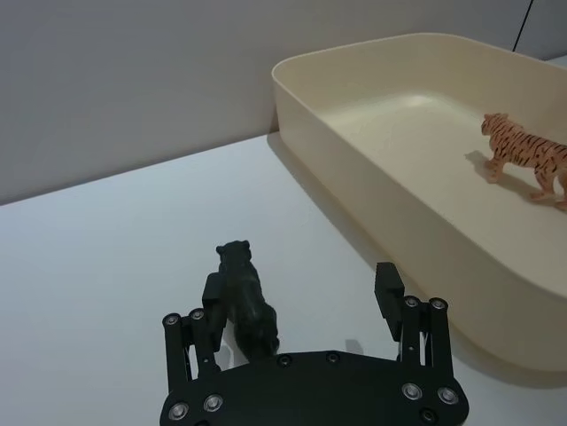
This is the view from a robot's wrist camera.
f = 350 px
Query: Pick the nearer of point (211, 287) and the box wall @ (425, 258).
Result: Point (211, 287).
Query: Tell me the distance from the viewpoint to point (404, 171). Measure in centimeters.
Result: 33.5 cm.
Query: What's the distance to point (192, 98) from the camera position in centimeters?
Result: 34.4 cm.
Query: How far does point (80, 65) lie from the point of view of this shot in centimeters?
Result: 28.3 cm.
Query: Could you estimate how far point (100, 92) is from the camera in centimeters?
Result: 30.2 cm.
